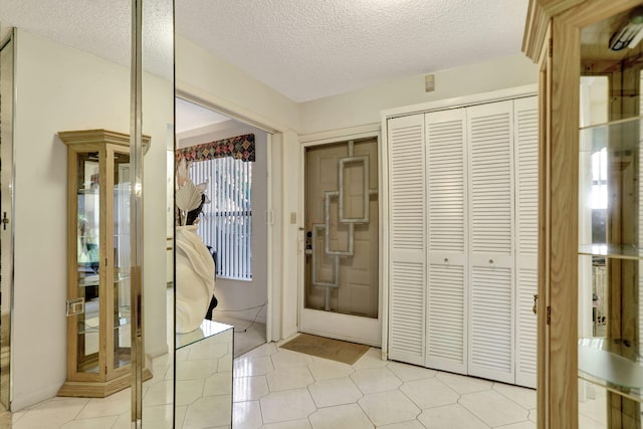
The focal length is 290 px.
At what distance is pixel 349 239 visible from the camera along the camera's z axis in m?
3.06

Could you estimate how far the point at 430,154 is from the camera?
241 cm

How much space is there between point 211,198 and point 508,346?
12.6 feet

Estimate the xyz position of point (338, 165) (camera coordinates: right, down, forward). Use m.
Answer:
(0.18, -0.54, 3.15)

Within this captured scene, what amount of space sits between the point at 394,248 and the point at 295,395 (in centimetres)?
137

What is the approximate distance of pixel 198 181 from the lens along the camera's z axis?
4301 millimetres

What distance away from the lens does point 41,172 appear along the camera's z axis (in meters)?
0.64

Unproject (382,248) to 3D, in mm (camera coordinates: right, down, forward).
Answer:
(579, 325, 2746)

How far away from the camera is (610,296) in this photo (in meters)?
0.99

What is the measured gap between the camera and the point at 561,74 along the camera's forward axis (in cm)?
85

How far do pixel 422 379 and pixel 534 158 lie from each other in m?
1.85

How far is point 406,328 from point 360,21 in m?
2.37

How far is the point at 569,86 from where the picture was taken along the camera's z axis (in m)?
0.83

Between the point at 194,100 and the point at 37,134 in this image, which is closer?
the point at 37,134

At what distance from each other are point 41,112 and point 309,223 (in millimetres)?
2744

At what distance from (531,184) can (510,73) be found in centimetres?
94

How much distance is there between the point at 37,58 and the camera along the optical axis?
2.08 ft

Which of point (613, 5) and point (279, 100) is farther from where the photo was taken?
point (279, 100)

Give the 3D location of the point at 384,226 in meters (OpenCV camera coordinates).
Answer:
(0.57, 0.11, 2.60)

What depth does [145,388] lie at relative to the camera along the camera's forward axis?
2.74ft

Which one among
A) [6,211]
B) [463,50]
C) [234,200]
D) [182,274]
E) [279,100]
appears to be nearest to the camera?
[6,211]

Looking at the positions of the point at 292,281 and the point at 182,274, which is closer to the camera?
the point at 182,274

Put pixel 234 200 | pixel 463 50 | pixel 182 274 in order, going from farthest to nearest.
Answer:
pixel 234 200 → pixel 463 50 → pixel 182 274
